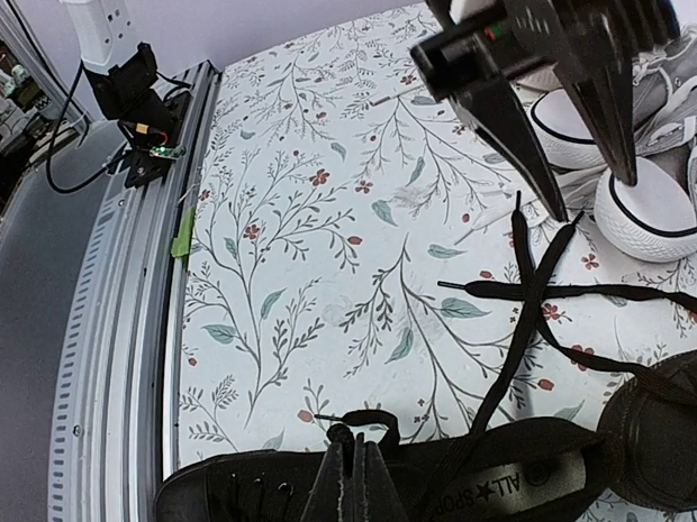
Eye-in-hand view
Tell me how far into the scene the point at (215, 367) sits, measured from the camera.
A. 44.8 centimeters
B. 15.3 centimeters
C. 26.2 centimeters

C

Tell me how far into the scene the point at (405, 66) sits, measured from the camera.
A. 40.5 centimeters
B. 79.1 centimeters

A

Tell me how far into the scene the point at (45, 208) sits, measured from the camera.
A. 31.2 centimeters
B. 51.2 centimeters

B

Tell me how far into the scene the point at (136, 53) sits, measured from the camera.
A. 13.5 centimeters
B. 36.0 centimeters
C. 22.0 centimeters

B

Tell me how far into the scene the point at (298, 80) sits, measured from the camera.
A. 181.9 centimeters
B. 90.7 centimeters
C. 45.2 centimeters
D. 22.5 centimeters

C

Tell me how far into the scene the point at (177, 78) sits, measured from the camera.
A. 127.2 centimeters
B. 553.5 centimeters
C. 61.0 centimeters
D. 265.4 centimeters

C

